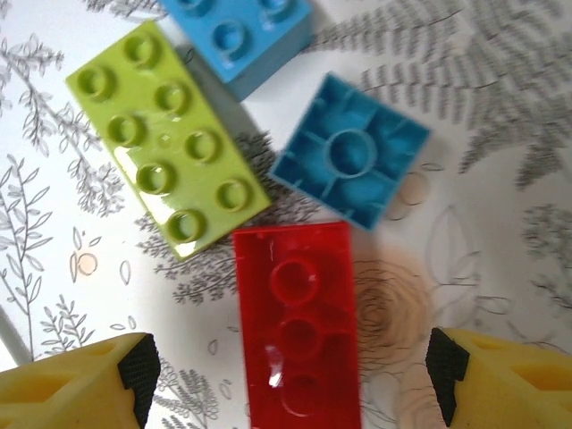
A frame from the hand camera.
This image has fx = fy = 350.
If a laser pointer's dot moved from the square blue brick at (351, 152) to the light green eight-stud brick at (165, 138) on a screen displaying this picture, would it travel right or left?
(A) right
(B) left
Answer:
B
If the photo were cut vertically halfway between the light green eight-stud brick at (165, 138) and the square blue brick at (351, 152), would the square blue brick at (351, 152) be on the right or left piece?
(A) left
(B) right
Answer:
B
